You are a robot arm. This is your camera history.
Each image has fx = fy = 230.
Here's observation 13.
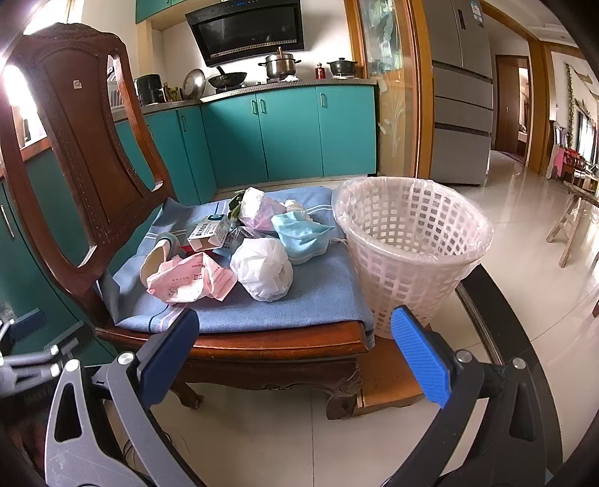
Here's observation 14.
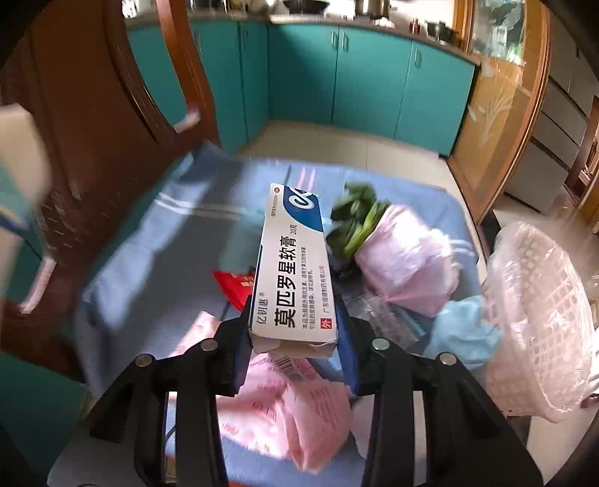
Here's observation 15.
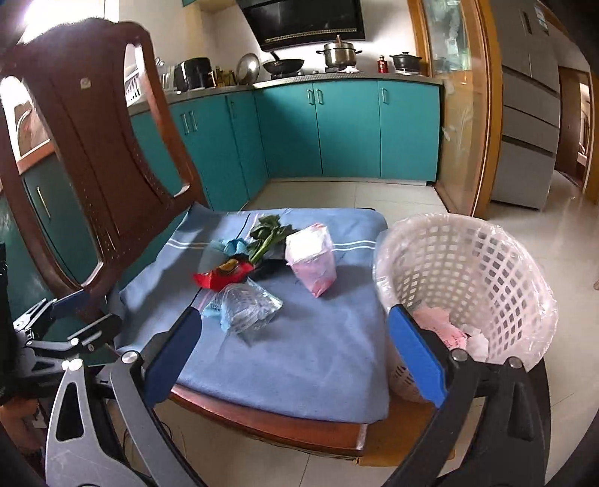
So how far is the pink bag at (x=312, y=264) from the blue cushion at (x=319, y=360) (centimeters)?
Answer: Approx. 11.4 cm.
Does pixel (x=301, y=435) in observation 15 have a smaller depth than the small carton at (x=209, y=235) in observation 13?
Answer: Yes.
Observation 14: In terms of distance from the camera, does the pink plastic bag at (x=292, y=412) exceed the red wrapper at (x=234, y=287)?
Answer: No.
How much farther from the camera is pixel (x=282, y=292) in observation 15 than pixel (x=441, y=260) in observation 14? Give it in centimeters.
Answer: 17.8 cm.
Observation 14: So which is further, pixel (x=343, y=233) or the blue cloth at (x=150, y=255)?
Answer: The blue cloth at (x=150, y=255).
